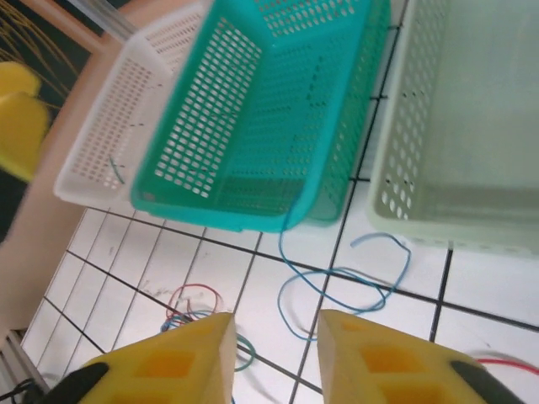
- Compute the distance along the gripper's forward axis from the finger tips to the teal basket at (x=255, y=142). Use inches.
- About 15 inches.
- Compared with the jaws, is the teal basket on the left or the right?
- Left.
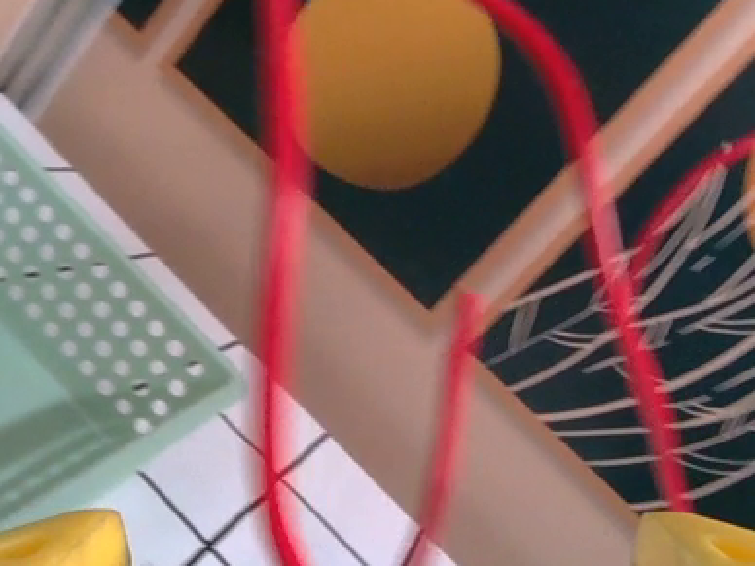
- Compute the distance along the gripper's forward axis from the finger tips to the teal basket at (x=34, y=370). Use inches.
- About 11 inches.
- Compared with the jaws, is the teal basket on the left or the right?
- Left.
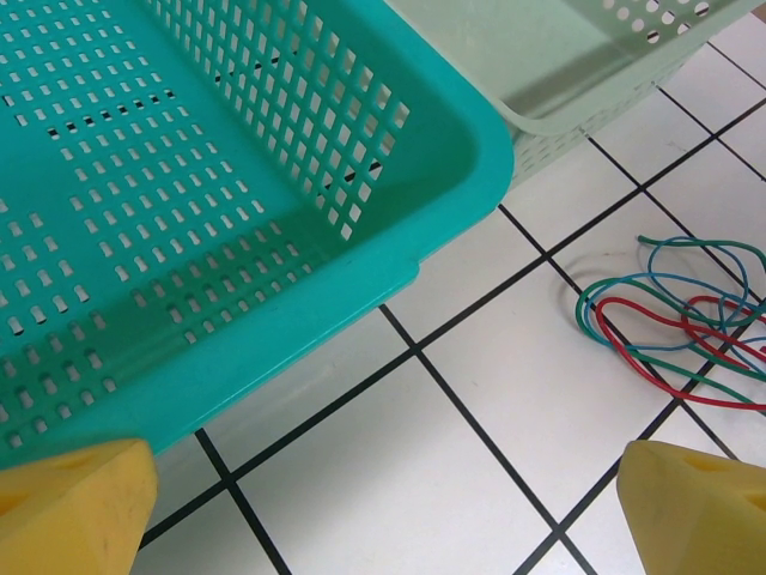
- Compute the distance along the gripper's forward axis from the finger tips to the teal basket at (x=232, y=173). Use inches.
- About 7 inches.
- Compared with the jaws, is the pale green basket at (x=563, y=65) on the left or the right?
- Right.
